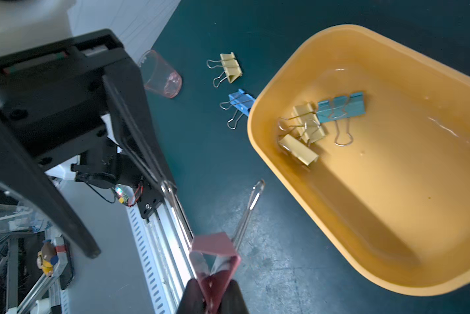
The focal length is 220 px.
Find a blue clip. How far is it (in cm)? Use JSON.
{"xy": [341, 107], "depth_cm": 28.4}
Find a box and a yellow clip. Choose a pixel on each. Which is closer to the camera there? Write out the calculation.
Box: at (398, 196), depth ≈ 24.1 cm
Yellow clip: at (231, 66), depth ≈ 41.9 cm
Comparison: 24.1 < 41.9
Answer: box
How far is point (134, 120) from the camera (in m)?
0.124
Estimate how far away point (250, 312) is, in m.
0.311
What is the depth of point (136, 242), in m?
0.504
